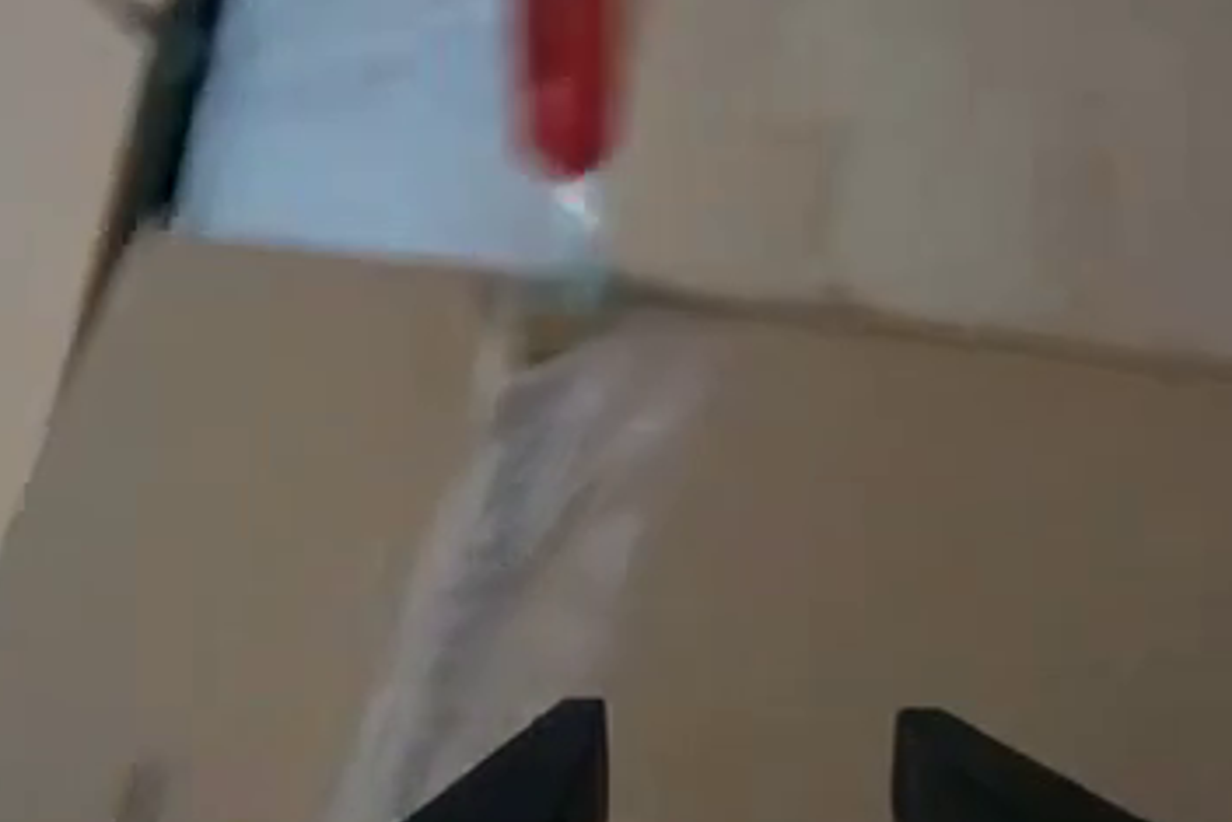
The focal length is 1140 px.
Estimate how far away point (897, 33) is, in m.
0.421
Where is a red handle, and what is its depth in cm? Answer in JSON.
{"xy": [551, 12], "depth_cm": 20.5}
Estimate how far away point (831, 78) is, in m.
0.428
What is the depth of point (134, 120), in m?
0.604
